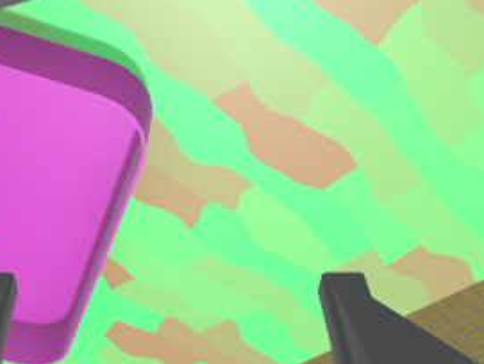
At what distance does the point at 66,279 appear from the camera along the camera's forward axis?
17.76 inches

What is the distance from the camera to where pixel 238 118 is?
0.35m

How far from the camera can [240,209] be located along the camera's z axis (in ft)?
1.34

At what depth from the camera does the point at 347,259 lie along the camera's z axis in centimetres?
44.6

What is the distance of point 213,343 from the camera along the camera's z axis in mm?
521

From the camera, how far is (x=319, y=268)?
0.45 meters

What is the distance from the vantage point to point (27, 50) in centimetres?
29.5
